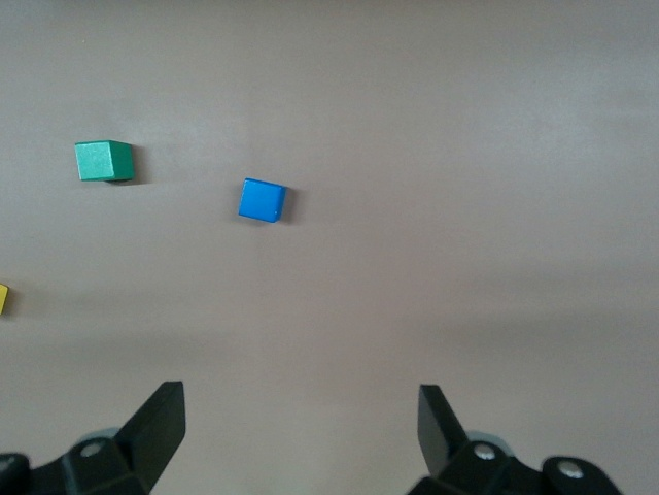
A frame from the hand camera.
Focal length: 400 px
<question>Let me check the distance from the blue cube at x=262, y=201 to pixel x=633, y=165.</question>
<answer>501 mm</answer>
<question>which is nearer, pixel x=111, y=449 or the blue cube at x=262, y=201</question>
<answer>pixel x=111, y=449</answer>
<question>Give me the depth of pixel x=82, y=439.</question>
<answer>636 mm</answer>
